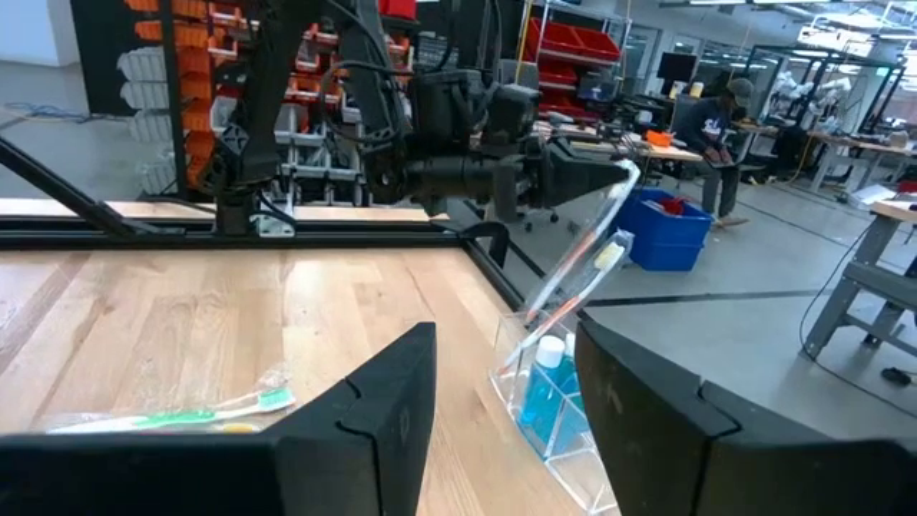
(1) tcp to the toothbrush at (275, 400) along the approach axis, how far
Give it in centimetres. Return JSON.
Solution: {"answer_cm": 25.5}
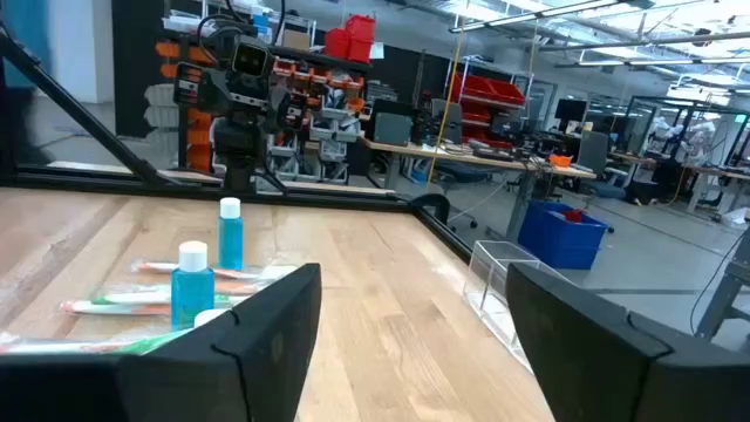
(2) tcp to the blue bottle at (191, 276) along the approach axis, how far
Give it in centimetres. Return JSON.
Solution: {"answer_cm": 19.0}
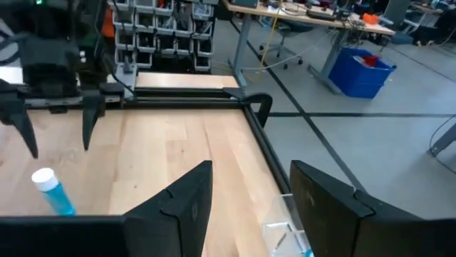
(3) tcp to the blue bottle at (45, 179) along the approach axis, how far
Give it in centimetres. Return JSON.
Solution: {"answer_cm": 15.0}
